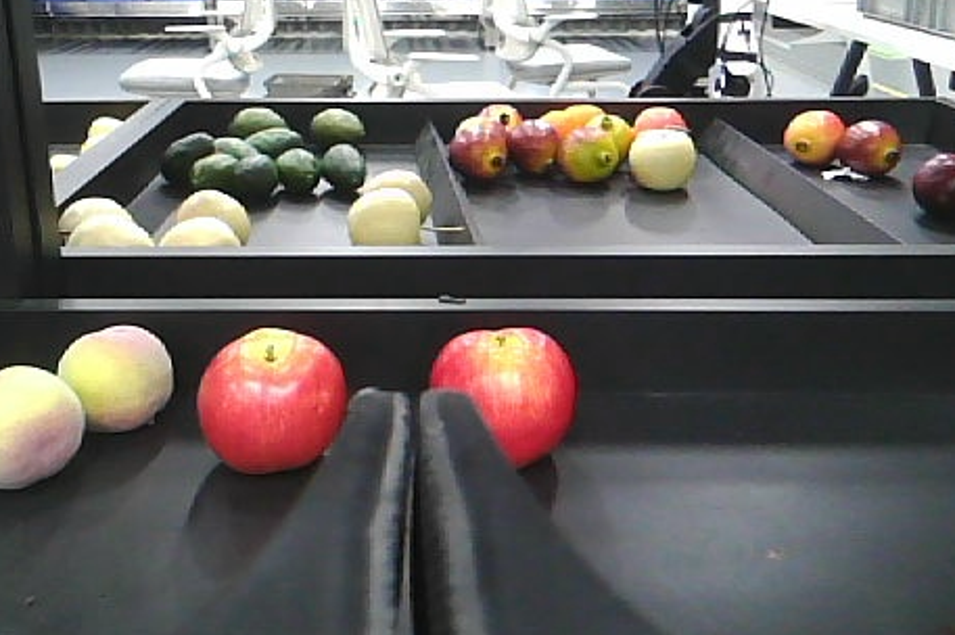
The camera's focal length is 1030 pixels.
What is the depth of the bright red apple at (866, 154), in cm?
134.3
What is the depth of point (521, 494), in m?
0.092
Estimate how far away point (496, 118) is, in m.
1.453
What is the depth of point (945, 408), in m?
0.778
